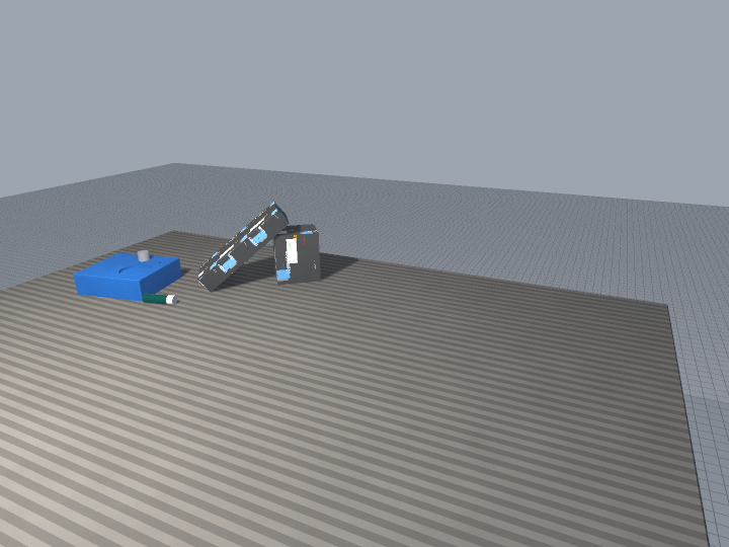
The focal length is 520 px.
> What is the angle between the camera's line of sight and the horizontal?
21 degrees
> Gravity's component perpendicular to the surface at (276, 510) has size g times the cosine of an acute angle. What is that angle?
0 degrees
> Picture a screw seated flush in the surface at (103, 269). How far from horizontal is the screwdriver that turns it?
90 degrees
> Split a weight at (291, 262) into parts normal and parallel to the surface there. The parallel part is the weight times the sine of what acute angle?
90 degrees
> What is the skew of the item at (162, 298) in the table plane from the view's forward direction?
79 degrees
